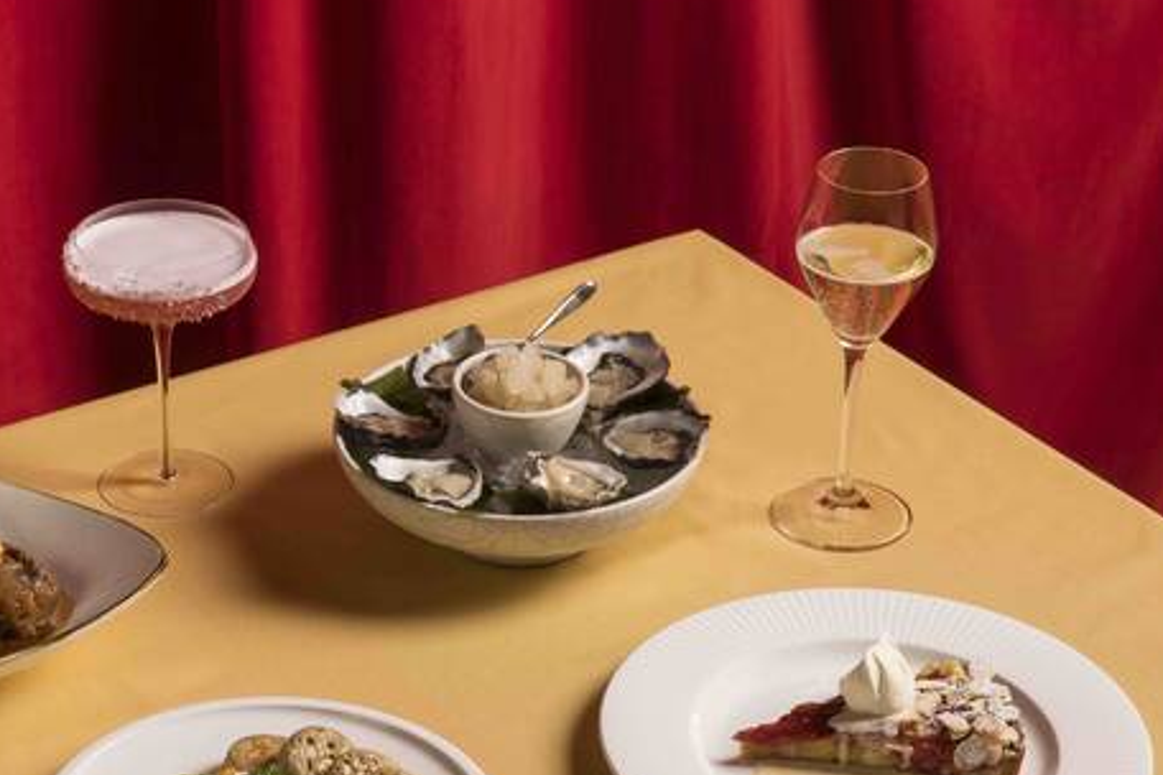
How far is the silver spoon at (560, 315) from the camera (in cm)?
184.9
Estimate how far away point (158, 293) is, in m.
1.728
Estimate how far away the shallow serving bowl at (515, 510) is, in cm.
156.7
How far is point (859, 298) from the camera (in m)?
1.611
